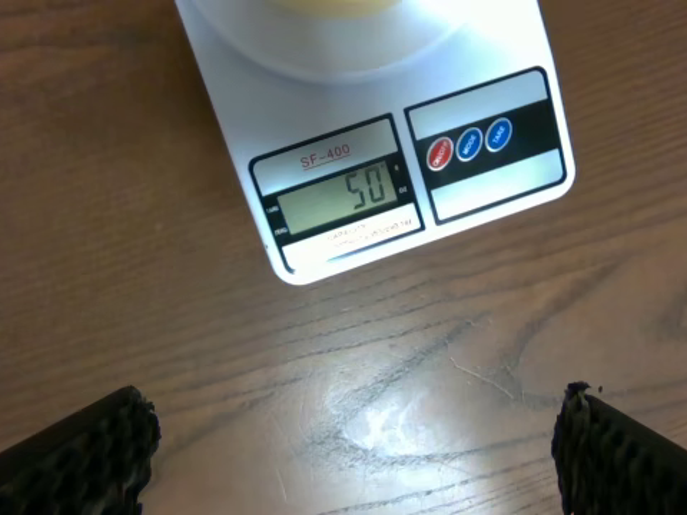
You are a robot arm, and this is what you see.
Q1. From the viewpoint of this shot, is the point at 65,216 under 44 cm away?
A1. yep

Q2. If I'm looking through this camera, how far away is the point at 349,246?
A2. 21.5 cm

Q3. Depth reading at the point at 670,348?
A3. 24.4 cm

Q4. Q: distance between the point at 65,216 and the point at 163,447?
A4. 12.3 cm

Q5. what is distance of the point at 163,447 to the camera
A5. 23.6 cm

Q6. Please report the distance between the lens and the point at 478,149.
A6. 21.1 cm

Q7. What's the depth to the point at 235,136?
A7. 20.2 cm

